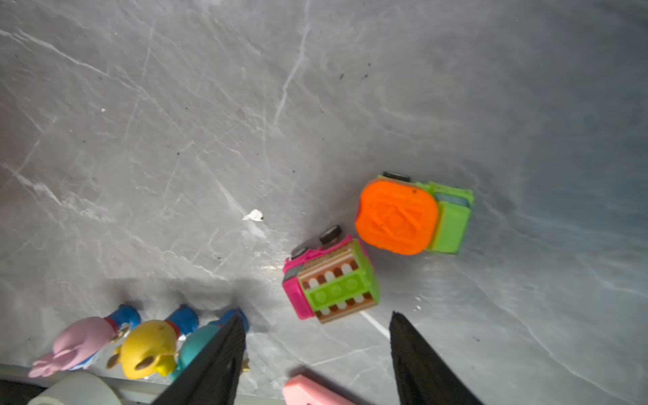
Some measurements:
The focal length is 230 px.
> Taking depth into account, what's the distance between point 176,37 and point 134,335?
~6.5in
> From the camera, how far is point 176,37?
~5.3in
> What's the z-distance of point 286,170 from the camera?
~5.2in
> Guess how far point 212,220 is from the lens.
~5.9in
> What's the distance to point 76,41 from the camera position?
~6.0in
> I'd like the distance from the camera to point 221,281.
~6.1in
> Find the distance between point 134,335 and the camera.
~5.3in
